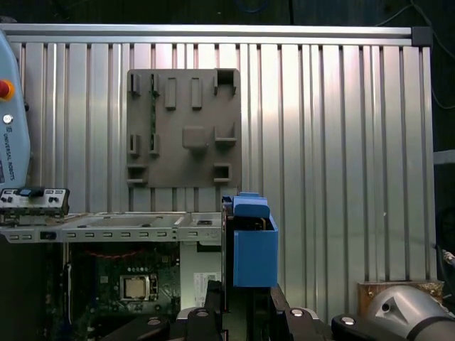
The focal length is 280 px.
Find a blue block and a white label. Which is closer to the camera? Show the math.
Blue block: pixel (254, 246), depth ≈ 12.0 cm
White label: pixel (201, 277), depth ≈ 35.8 cm
Compare the depths: 12.0 < 35.8
Closer to the camera: blue block
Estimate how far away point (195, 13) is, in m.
1.358
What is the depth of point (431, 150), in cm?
53.9
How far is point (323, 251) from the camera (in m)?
0.523
